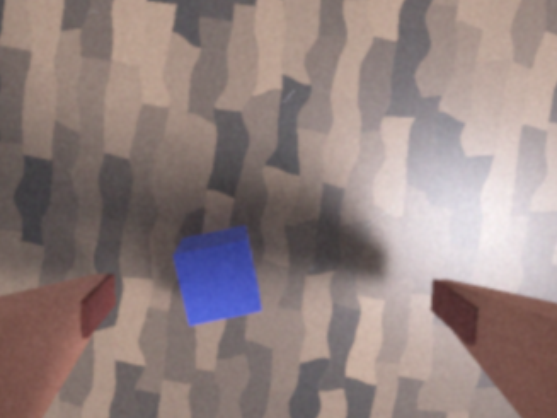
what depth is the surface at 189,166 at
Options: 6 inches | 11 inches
6 inches
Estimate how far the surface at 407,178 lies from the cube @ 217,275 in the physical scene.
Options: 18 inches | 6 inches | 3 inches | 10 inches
3 inches
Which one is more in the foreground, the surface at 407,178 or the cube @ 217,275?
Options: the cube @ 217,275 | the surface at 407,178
the cube @ 217,275
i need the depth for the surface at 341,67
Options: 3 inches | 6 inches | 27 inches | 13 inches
6 inches
